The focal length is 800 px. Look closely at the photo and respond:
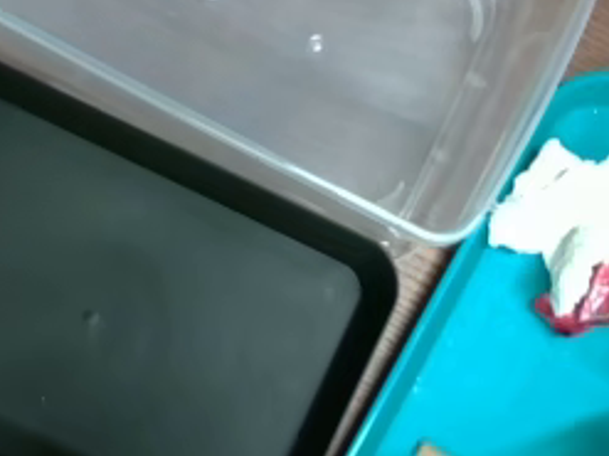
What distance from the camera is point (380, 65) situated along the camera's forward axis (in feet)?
1.472

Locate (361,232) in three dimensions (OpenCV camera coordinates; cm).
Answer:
(2.9, 0.3, 41.9)

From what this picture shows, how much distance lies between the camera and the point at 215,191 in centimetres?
42.2

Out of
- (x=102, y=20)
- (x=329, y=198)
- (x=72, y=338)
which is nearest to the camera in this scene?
(x=329, y=198)

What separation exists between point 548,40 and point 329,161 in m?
0.125

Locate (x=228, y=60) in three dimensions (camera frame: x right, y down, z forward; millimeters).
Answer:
(-42, -89, 437)

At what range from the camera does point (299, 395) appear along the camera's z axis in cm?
41.5

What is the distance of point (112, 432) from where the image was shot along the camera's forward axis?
1.309 ft

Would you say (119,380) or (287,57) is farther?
(287,57)

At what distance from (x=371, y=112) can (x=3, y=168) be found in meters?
0.197

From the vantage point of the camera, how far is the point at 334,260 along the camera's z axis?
428 mm

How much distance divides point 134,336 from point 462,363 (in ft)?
0.573

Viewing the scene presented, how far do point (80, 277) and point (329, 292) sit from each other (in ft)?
0.427

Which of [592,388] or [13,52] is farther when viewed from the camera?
[592,388]

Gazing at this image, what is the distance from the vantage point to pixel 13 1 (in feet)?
1.394

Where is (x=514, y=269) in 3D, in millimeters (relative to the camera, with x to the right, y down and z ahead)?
(113, 24, 442)

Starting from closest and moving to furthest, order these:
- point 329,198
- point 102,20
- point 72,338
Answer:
point 329,198 < point 72,338 < point 102,20

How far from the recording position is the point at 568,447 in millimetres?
432

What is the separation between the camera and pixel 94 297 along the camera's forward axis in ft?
1.338

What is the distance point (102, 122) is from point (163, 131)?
0.041 metres

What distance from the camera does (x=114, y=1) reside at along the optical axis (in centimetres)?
43.3

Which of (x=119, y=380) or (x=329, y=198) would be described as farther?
(x=119, y=380)

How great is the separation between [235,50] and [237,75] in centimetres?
1.4
